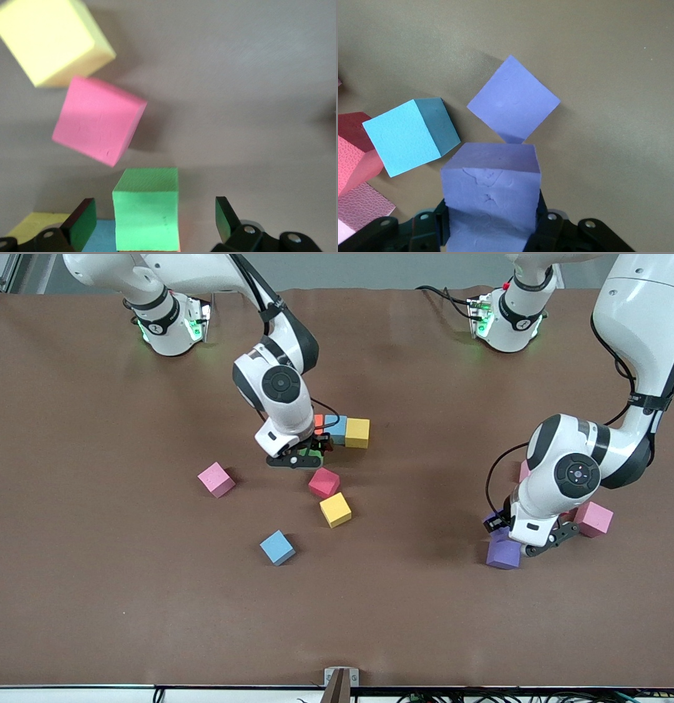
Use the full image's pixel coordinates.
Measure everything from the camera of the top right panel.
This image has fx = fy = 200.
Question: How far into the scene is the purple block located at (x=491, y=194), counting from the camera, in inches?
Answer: 4.8 in.

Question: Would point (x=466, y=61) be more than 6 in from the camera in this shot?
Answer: Yes.

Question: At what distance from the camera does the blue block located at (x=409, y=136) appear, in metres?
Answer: 0.191 m.

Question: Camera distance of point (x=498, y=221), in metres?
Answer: 0.126 m.

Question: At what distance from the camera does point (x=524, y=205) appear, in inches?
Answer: 4.8 in.

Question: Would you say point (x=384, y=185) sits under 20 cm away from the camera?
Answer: No.

